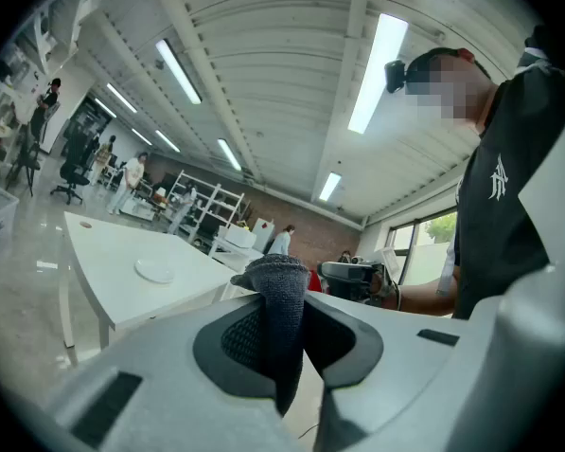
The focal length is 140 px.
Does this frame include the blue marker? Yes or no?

no

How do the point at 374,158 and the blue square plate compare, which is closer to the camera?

not in view

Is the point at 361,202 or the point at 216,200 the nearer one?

point at 361,202

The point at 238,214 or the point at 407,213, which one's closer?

point at 407,213

